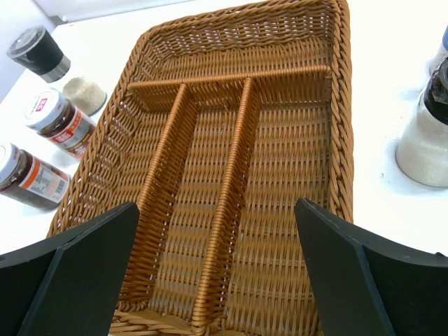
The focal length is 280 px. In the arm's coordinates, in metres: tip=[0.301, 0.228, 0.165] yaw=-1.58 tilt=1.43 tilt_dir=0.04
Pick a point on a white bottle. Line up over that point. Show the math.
White bottle: pixel (424, 140)
Where the gripper would land: (266, 261)
Offset right in the image ≈ 0.143 m
Offset up in the image ≈ 0.069 m
Image right, in the arm's axes = (cos(yaw), sin(yaw)) = (cos(-1.58), sin(-1.58)) = (-0.009, -1.000)
Image up, in the arm's axes = (-sin(yaw), cos(yaw)) = (1.000, -0.009)
Move = offset right · image right + offset up · image up = 0.143 · (-0.009, -1.000) + 0.069 · (1.000, -0.009) = (0.068, -0.144) m
New position = tip + move = (0.301, 0.228) + (0.068, -0.144) = (0.369, 0.084) m
Length of the move = √(0.068² + (-0.144)²) = 0.159 m
Lined up before the move (within 0.02 m)? 0.159 ≥ 0.02, so no
